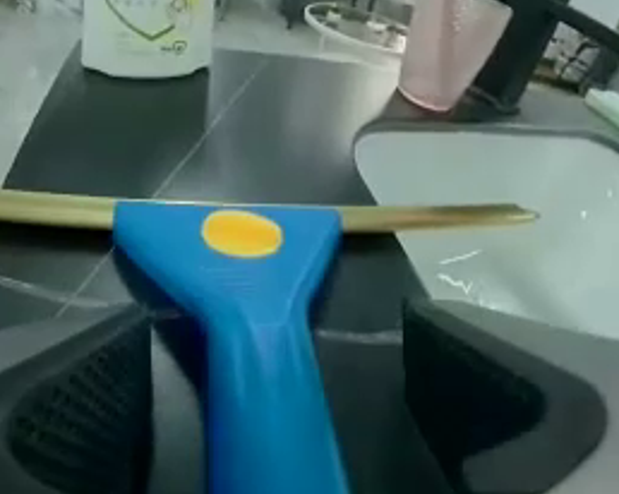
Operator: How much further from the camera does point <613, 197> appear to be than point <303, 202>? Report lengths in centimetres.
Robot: about 12.8 centimetres
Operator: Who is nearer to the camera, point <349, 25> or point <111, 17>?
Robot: point <111, 17>
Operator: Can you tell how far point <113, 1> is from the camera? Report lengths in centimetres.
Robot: about 17.0 centimetres
